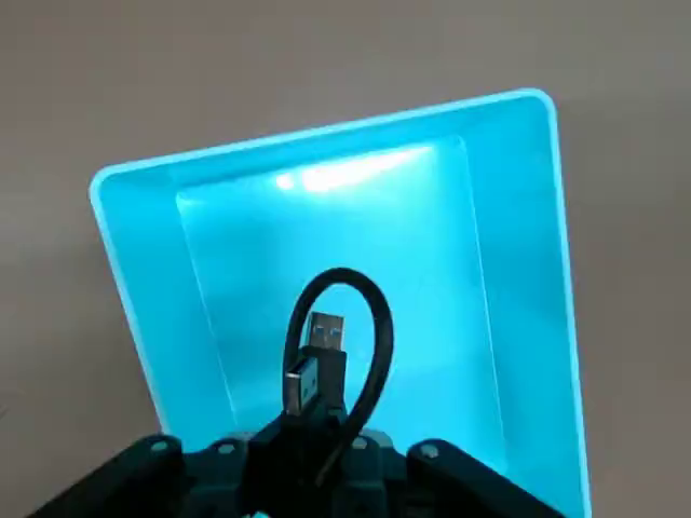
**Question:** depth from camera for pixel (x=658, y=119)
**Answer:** Close to 12.8 in.

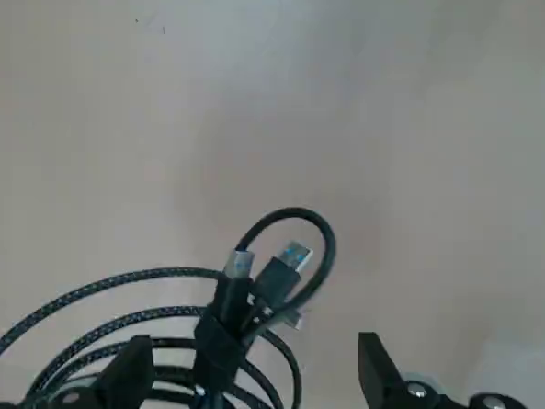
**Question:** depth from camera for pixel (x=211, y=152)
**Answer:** Close to 15.2 in.

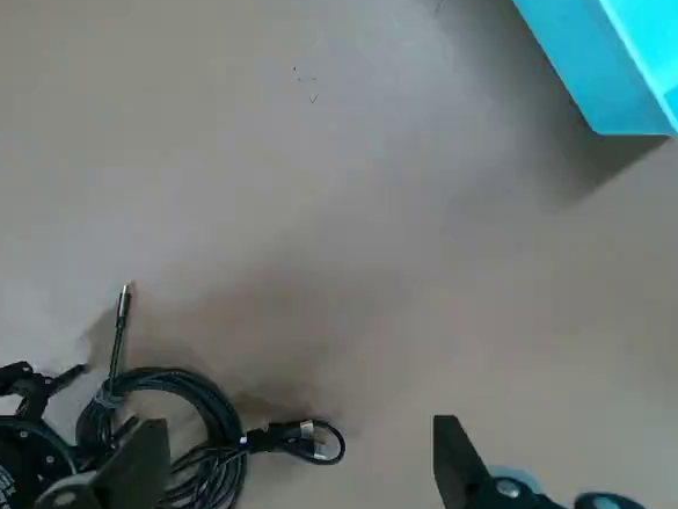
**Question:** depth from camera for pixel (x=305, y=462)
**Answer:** Close to 16.4 in.

